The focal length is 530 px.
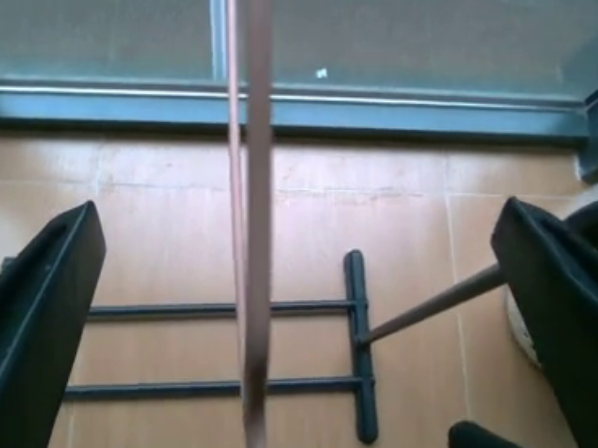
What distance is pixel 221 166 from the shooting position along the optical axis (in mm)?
1219

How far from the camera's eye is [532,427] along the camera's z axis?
1.124 m

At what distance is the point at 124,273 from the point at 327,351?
0.459 m

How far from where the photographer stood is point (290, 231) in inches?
46.71

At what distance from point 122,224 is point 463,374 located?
799mm

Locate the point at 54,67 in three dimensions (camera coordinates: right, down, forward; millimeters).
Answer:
(-523, -336, 1113)

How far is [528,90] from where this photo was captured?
4.226 ft

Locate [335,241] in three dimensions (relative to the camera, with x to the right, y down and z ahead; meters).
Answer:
(0.080, 0.038, 1.195)

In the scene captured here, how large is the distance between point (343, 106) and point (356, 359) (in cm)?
57.9

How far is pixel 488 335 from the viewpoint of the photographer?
117.7cm

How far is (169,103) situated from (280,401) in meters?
0.695

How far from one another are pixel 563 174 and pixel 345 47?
0.653 meters

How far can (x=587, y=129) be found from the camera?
1326 mm

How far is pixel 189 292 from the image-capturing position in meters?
1.111

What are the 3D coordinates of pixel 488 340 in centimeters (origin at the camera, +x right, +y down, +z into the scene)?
(41.0, 25.3, 117.4)

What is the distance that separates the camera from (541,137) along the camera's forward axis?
1.324m

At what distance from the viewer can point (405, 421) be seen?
1089 millimetres

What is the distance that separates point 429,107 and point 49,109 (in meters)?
0.872
